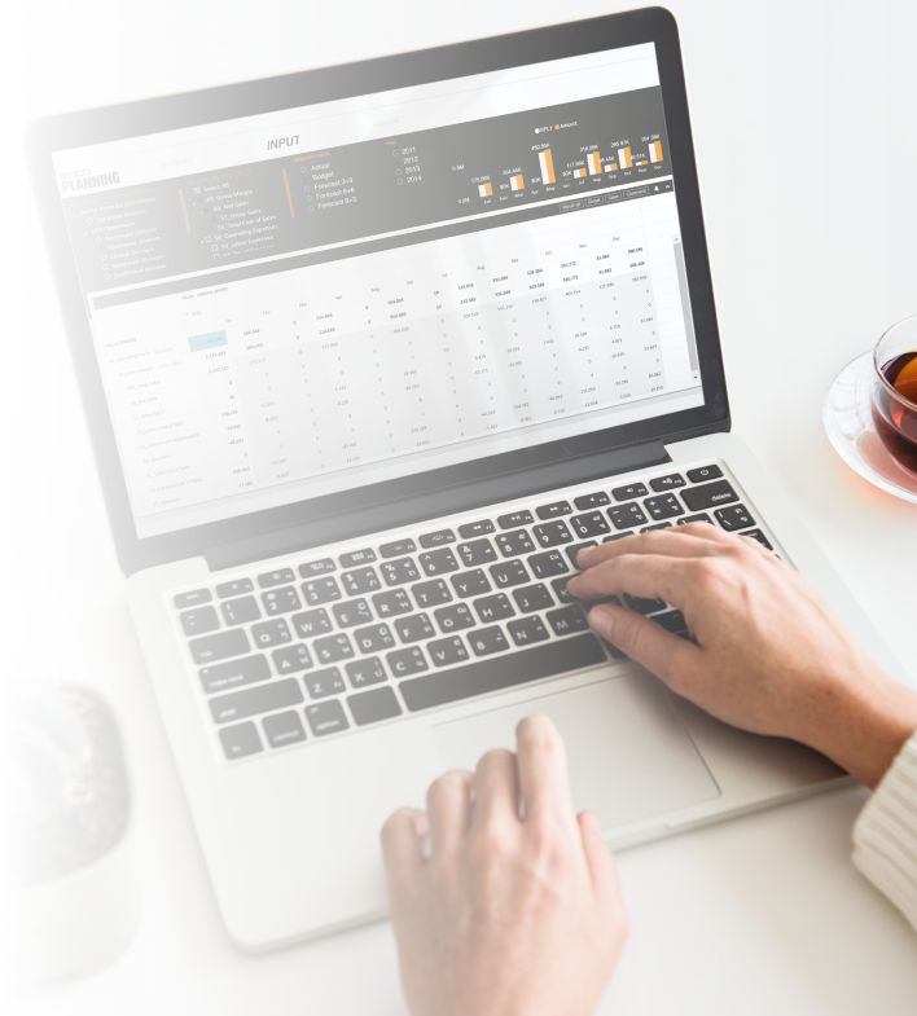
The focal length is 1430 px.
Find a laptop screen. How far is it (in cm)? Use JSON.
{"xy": [381, 281], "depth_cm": 68.7}
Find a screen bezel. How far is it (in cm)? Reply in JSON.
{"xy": [368, 86], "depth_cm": 67.0}
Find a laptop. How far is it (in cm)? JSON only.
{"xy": [404, 441], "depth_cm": 70.6}
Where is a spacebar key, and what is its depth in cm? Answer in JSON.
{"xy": [501, 673], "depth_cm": 64.3}
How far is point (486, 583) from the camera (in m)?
0.671
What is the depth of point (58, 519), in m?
0.728
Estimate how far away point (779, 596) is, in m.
0.637
